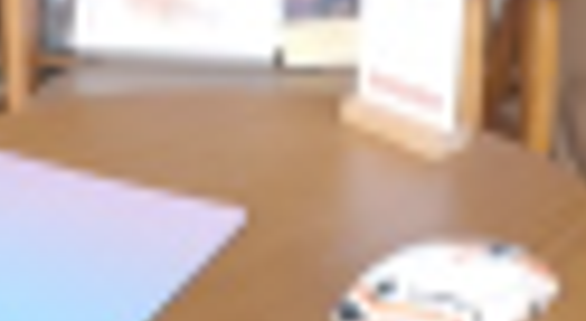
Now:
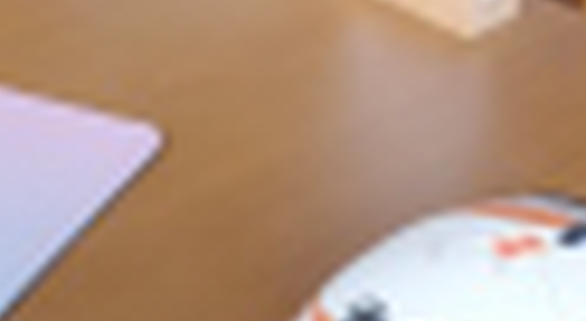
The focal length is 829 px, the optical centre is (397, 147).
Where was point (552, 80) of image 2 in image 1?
[490, 184]
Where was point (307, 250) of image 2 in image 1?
[341, 273]
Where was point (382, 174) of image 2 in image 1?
[383, 236]
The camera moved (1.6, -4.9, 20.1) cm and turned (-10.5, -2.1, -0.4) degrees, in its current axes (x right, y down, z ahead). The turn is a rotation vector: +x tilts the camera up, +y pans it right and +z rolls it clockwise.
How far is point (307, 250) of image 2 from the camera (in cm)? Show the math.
In image 1: (341, 273)
Lens distortion: small
Corrected for the turn = (341, 273) rotated by (10.5, 2.1, 0.4) degrees = (372, 120)
Disparity in y = 120 − 250 = -130 px
Pixels from centre = 120 − 147 = -27 px
Depth = (focal length × move down − pixels from centre × move ahead) / disparity = (829 × (-4.9) − (-27) × 20.1) / (-130) = (-4062.1 − (-542.7)) / (-130) = -3519.4 / (-130) = 27.1 cm
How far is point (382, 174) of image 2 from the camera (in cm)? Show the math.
In image 1: (383, 236)
Lens distortion: small
Corrected for the turn = (383, 236) rotated by (10.5, 2.1, 0.4) degrees = (413, 84)
Disparity in y = 84 − 174 = -90 px
Pixels from centre = 84 − 147 = -63 px
Depth = (focal length × move down − pixels from centre × move ahead) / disparity = (829 × (-4.9) − (-63) × 20.1) / (-90) = (-4062.1 − (-1266.3)) / (-90) = -2795.8 / (-90) = 31.1 cm
